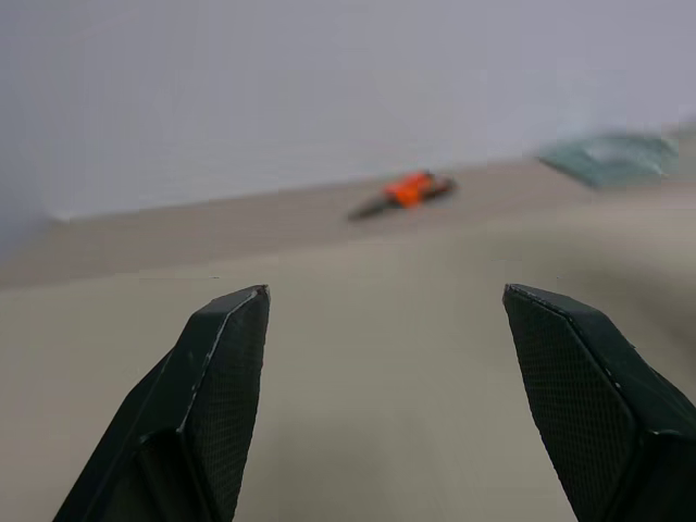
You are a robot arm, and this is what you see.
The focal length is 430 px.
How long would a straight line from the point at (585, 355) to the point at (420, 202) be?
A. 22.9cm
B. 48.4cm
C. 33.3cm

B. 48.4cm

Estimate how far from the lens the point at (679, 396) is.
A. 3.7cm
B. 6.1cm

B. 6.1cm

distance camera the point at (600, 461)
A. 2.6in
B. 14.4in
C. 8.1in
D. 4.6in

A. 2.6in

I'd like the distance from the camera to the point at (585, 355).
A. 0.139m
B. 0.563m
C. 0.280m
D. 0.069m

D. 0.069m

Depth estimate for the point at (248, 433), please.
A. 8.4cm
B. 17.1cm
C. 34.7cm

A. 8.4cm

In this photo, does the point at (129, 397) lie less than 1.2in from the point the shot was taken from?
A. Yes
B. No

B. No

